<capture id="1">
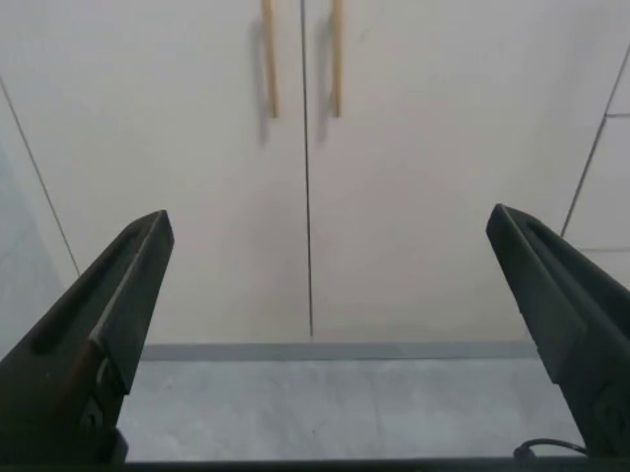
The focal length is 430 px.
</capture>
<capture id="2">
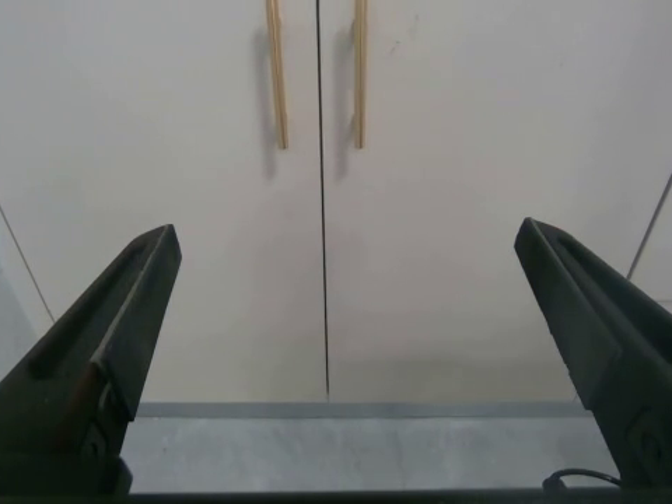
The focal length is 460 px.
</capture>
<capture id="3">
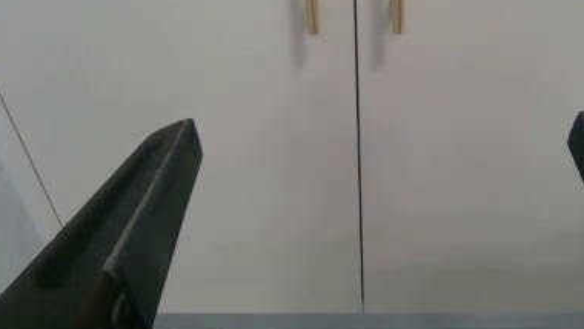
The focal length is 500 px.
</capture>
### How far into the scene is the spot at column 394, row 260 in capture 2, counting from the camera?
~0.597 m

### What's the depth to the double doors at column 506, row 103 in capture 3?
~0.525 m

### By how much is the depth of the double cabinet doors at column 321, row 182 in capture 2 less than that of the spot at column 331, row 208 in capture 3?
0.105 m

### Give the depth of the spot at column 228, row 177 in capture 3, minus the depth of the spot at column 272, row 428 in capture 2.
-0.185 m

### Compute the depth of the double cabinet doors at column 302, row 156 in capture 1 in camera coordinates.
~0.611 m

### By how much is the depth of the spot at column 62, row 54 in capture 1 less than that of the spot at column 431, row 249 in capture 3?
0.134 m

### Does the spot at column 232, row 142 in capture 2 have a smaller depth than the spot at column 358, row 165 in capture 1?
yep

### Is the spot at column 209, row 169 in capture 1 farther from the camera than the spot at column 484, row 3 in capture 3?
yep

